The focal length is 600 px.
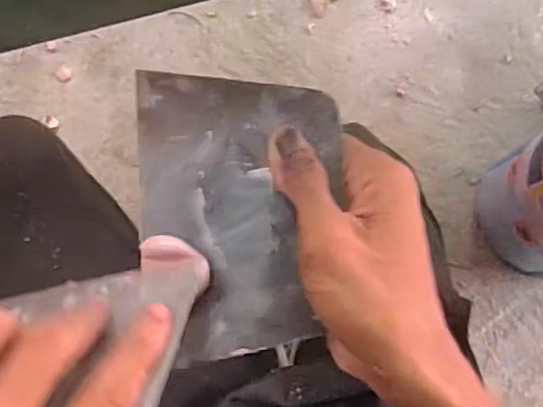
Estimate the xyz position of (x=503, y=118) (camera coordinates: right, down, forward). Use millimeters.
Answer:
(307, -113, 814)

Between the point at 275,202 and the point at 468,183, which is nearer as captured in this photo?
the point at 275,202

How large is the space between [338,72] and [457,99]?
0.537 ft

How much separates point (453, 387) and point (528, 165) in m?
0.444

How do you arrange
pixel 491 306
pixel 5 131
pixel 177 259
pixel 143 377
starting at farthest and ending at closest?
pixel 491 306 → pixel 5 131 → pixel 177 259 → pixel 143 377

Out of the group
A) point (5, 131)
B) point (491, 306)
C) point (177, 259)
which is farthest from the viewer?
point (491, 306)

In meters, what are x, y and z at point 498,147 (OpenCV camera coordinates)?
(0.297, -0.073, 0.803)

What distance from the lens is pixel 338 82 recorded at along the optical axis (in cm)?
80.8

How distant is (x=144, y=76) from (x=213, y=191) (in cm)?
6.7

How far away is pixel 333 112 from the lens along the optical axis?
0.292 metres

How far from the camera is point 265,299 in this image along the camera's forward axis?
0.924 feet

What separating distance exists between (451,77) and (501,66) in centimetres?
6.7

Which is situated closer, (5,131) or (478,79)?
(5,131)

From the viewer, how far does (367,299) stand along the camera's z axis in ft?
0.819

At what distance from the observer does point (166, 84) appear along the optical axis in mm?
294

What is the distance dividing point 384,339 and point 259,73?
0.608 meters

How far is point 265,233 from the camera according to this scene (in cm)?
28.5

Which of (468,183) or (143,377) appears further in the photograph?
(468,183)

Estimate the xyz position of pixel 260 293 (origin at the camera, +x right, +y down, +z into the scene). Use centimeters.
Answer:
(-0.5, 4.2, 28.2)

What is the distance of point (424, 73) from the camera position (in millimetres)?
824

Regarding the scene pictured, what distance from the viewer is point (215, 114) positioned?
0.956ft

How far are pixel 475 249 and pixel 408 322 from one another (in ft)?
1.845

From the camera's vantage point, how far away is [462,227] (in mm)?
787
